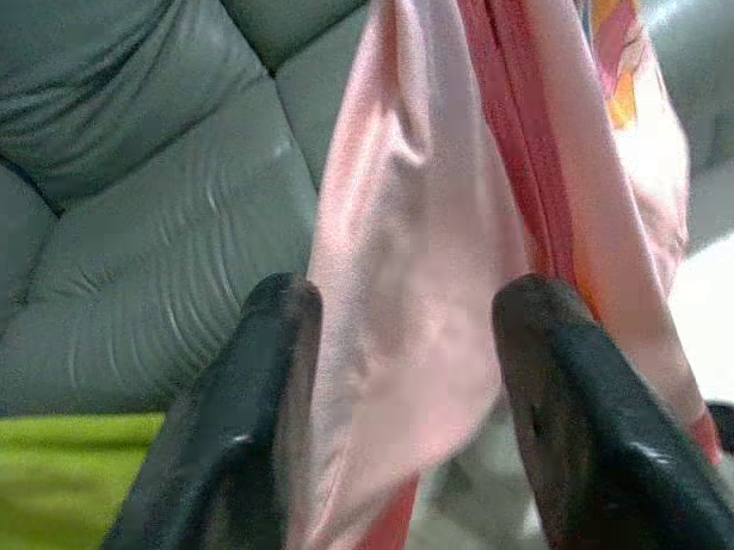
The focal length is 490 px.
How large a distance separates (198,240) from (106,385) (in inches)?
8.33

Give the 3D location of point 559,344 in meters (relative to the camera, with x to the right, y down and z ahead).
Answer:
(0.028, 0.010, 0.070)

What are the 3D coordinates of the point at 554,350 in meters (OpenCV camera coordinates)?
(0.027, 0.011, 0.070)

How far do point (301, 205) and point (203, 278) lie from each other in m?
0.149

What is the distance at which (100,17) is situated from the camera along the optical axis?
0.793m

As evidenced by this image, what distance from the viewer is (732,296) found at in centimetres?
69.9

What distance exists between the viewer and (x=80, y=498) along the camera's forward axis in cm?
37.0

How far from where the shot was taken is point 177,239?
0.685 m

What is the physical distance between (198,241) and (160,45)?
16.58 inches

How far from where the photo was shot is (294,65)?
2.801 feet

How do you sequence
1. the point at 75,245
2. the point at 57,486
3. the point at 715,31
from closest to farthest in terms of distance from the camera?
the point at 57,486 < the point at 715,31 < the point at 75,245

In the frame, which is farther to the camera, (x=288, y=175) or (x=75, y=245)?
(x=75, y=245)

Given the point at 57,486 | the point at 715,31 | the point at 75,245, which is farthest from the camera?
the point at 75,245

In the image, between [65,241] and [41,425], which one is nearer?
[41,425]

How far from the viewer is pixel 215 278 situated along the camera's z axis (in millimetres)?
586

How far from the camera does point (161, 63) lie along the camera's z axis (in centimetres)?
83.5

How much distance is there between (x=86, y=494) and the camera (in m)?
0.371

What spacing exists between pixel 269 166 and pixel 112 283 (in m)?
0.278

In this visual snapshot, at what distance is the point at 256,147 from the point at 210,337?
30.9 cm

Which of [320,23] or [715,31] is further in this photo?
[320,23]

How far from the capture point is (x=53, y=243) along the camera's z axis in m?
0.847

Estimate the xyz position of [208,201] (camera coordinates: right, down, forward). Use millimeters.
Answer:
(-231, -108, 704)

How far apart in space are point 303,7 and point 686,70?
2.008 ft
